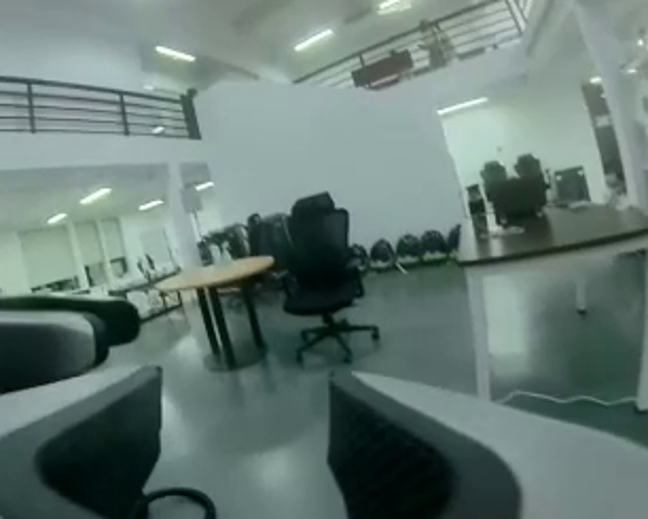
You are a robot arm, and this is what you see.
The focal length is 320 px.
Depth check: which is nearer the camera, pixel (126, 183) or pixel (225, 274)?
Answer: pixel (225, 274)
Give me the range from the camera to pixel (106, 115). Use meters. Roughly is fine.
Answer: 3.5
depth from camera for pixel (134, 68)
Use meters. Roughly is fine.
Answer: 4.0
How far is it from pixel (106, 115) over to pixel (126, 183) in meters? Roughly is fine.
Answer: 1.2
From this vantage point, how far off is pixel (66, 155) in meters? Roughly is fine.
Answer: 3.0
